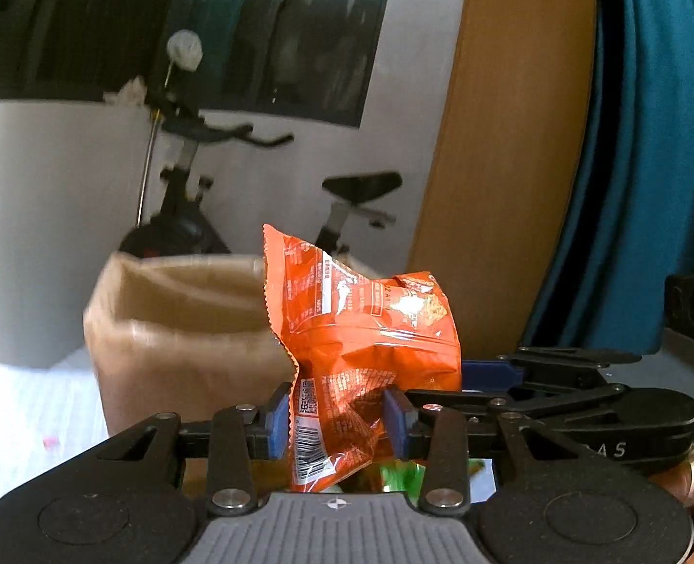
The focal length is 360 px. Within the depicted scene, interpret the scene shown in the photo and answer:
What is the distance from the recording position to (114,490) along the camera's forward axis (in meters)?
0.050

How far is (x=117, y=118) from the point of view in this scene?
1.253 m

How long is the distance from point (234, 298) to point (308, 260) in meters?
0.306

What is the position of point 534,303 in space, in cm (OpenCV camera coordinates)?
(43.6, 4.5, 76.0)

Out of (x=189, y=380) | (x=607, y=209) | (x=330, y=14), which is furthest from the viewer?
(x=330, y=14)

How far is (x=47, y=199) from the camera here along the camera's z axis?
0.992 metres

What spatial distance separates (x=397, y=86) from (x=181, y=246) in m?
1.078

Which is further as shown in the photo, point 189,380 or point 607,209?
point 607,209

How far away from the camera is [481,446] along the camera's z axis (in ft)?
0.264

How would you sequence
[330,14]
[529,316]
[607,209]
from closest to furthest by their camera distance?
[607,209], [529,316], [330,14]

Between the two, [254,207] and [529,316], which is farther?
[254,207]

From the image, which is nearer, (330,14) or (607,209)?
(607,209)

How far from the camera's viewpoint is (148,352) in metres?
0.197

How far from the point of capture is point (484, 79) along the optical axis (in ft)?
2.111

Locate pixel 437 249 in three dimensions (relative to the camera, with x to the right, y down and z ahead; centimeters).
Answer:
(19.9, -7.3, 77.6)

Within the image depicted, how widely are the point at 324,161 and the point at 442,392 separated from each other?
1394 mm

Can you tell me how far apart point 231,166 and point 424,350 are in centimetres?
156.4

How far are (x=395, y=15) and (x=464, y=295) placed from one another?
1230mm

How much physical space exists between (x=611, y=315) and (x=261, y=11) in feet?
6.413

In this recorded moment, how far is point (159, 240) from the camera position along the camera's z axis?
52.99 inches

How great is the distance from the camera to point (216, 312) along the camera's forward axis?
1.364 feet

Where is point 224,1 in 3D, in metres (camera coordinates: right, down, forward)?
(-0.663, -1.578, 1.465)

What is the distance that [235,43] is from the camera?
5.002 ft
